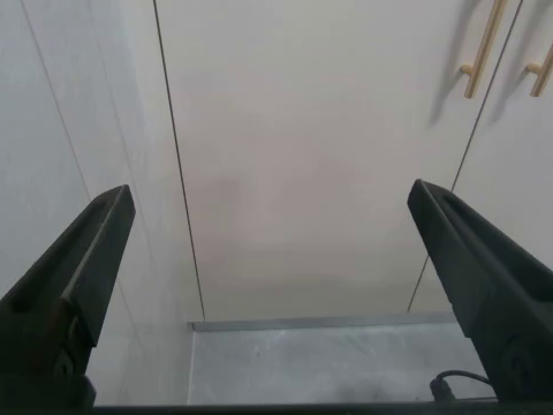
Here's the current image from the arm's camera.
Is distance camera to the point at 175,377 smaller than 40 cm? nope
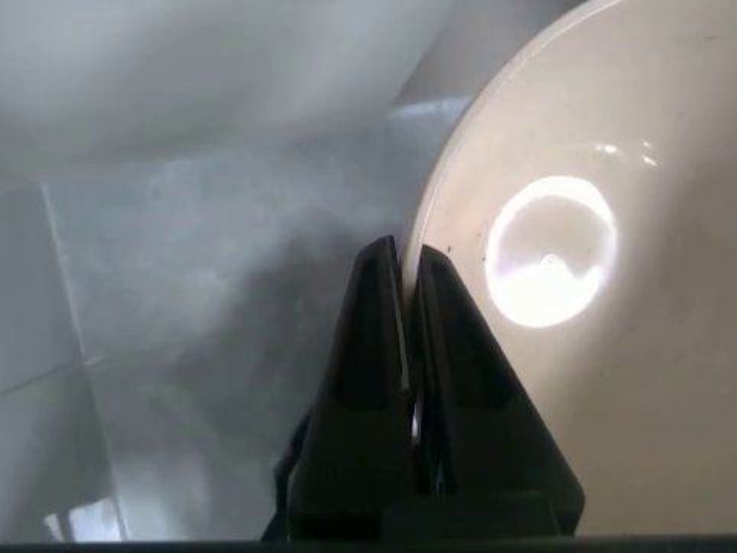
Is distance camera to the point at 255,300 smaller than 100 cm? yep
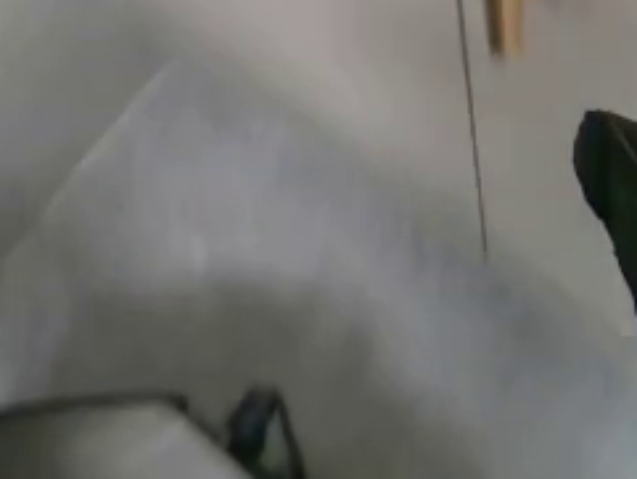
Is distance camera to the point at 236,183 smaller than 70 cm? nope
